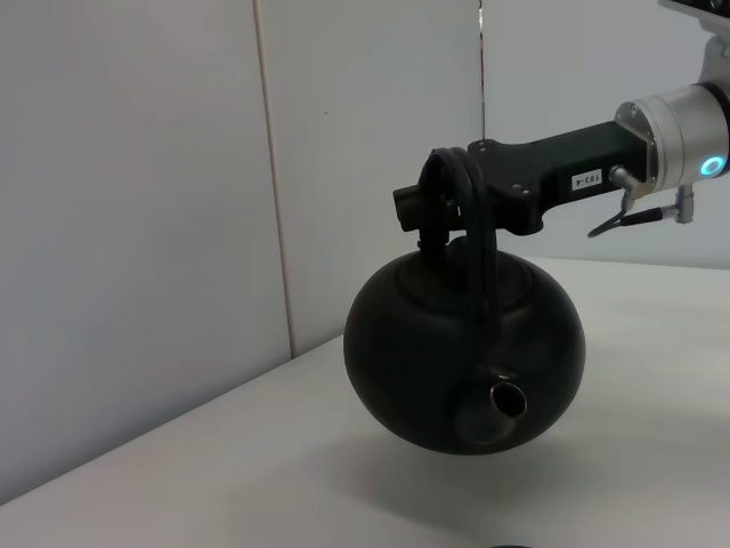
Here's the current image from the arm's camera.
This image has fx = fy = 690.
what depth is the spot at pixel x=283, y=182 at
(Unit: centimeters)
60.5 centimeters
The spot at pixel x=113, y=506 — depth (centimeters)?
41.2 centimeters
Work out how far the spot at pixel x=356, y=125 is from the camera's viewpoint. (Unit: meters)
0.680 meters
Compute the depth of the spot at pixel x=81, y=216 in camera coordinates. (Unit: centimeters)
45.8 centimeters
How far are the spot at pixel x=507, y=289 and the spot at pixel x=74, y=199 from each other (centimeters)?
28.5 centimeters
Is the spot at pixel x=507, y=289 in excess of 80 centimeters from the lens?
Nope
